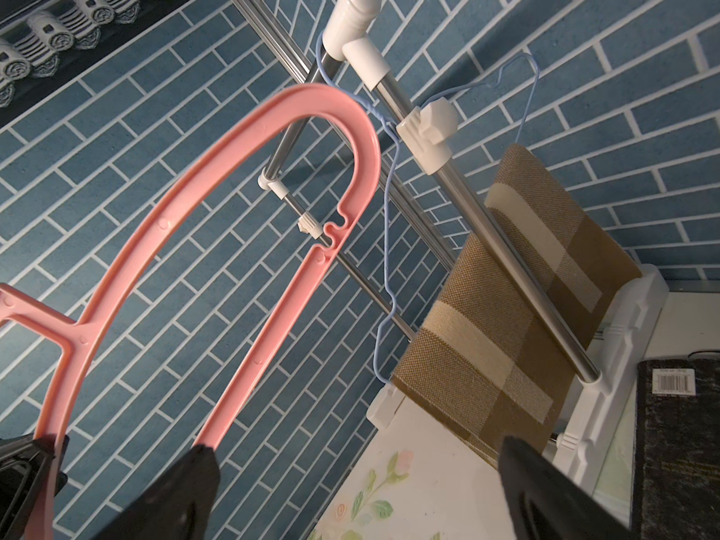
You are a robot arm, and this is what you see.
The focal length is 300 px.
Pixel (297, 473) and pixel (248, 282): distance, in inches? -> A string stretched from pixel (297, 473) to pixel (248, 282) would measure 16 in.
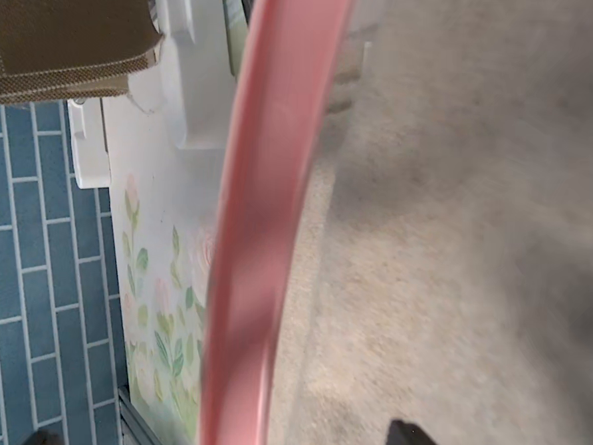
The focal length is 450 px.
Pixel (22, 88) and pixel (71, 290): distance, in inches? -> A string stretched from pixel (22, 88) to pixel (71, 290) would measure 19 in.
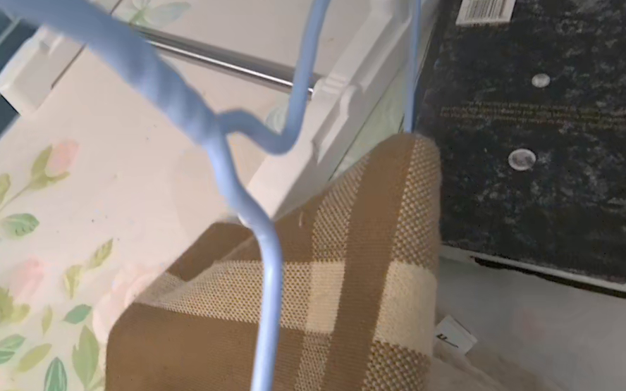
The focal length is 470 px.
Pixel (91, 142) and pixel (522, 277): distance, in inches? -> A string stretched from pixel (91, 142) to pixel (522, 277) would measure 15 in.
